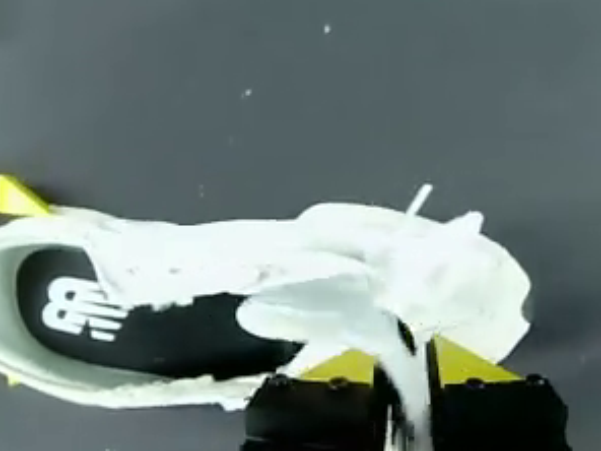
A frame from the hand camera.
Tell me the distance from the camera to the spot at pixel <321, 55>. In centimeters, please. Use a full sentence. From the lens, the spot at pixel <321, 55> is about 24.2 cm away.
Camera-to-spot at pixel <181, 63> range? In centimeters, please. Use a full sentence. The spot at pixel <181, 63> lies at roughly 24.6 cm from the camera.
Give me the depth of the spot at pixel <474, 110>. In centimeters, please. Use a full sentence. The distance between the camera and the spot at pixel <474, 110> comes out to 23.6 cm.
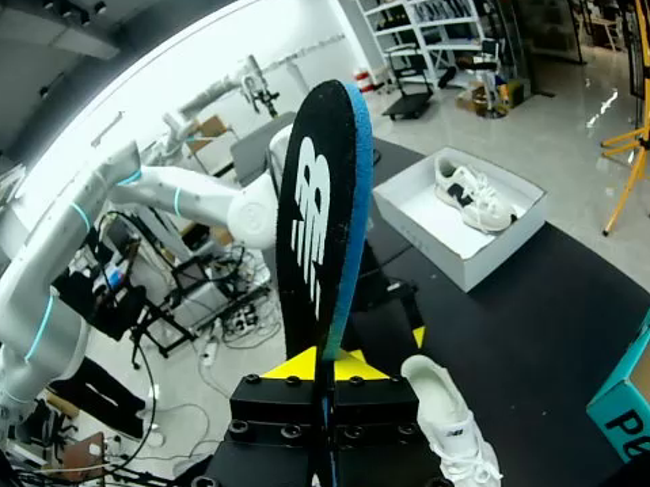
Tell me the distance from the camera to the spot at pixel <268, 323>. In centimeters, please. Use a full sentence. From the lens, the spot at pixel <268, 323> is about 179.8 cm away.
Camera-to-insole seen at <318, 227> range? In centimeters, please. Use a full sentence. The insole seen at <318, 227> lies at roughly 11.2 cm from the camera.
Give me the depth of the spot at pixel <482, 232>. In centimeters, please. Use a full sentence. The distance between the camera and the spot at pixel <482, 232> comes out to 63.3 cm.
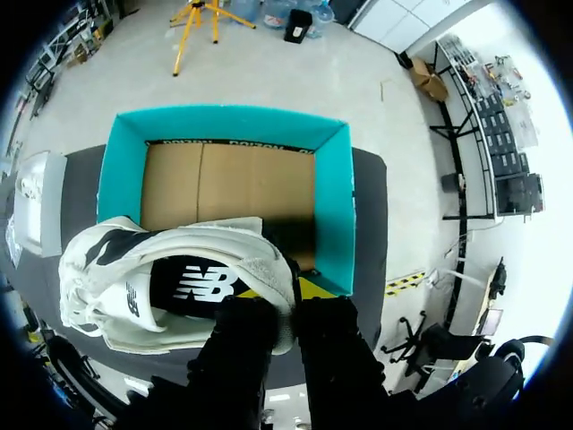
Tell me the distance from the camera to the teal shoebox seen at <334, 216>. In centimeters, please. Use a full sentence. From the lens, the teal shoebox seen at <334, 216> is about 33.2 cm away.
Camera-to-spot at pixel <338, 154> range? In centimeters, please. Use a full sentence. The spot at pixel <338, 154> lies at roughly 31.3 cm from the camera.
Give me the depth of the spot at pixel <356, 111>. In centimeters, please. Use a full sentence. The distance between the camera and the spot at pixel <356, 111> comes out to 138.0 cm.
